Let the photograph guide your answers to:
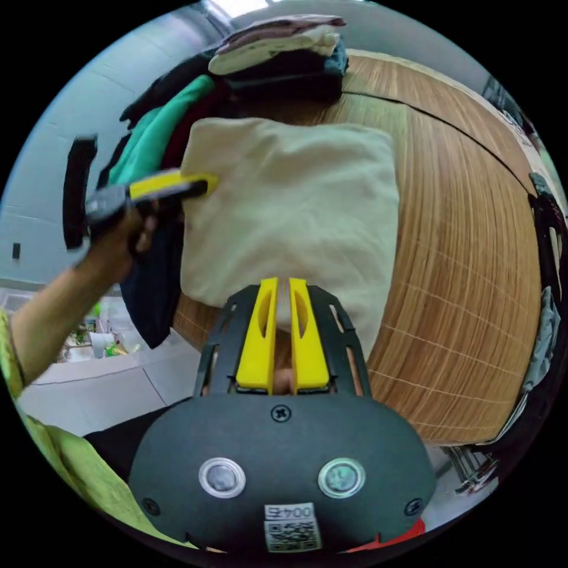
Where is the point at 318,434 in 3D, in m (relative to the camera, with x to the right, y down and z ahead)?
(0.010, 0.045, 0.038)

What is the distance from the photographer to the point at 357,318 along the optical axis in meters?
0.16

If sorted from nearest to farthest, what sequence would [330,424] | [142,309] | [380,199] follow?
[330,424], [380,199], [142,309]

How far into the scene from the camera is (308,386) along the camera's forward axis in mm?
60

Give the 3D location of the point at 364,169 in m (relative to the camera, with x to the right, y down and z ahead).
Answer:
(0.095, -0.140, 0.152)

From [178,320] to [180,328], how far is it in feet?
0.05

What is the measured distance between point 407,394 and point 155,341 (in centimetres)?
46.8

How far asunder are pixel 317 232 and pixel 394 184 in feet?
0.40

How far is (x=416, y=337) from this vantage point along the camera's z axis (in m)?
0.17

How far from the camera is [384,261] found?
0.512 ft

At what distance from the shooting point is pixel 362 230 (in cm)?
15.7

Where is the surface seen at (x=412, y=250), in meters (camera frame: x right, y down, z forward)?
(0.170, -0.050, 0.177)

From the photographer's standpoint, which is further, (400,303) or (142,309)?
(142,309)

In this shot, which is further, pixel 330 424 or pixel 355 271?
pixel 355 271

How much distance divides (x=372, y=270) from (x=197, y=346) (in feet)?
0.97

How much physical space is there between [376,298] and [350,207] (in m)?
0.10

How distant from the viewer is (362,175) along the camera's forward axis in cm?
15.2

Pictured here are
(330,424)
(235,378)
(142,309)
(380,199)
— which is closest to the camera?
(330,424)

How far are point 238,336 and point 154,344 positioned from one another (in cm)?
34.7

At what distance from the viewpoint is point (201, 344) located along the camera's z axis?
258mm

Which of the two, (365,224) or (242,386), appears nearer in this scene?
(242,386)

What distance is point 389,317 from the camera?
184mm

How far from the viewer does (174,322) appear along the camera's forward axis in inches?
11.34
